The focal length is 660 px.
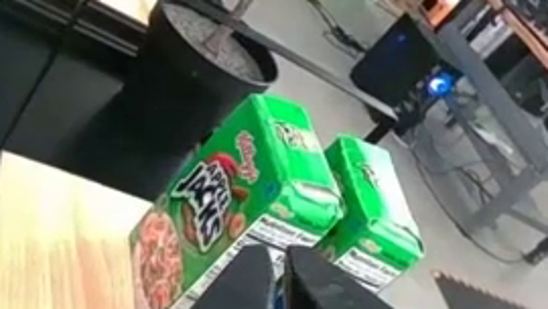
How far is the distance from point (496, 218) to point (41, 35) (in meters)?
3.002

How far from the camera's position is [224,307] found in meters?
0.081

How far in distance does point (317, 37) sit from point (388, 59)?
1.391 feet

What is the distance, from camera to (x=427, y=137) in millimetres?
3645

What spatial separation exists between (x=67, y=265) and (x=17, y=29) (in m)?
0.284

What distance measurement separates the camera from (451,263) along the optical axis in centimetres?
282.3

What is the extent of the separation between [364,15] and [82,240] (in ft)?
14.221

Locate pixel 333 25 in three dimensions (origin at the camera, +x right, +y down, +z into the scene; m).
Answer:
(0.351, -0.776, 4.049)

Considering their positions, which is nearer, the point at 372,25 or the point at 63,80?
the point at 63,80

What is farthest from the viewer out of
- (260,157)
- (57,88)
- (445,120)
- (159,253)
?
(445,120)

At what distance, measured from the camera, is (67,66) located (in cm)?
55.8

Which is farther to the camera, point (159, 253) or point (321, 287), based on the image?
point (159, 253)

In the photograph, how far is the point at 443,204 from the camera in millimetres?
3249

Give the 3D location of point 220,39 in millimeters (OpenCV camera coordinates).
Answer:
(-47, -97, 560)

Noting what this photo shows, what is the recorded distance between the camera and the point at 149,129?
554 millimetres

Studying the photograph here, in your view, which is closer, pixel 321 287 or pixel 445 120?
pixel 321 287

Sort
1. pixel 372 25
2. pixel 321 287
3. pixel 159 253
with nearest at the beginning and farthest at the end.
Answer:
pixel 321 287, pixel 159 253, pixel 372 25

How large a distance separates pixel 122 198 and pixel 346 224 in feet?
0.501

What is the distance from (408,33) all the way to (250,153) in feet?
10.935

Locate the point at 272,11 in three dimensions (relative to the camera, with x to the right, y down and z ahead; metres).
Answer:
(-0.013, -0.767, 3.585)

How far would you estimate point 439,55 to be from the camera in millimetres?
3414

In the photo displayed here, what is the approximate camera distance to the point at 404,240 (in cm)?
32.8

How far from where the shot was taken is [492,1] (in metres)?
3.494
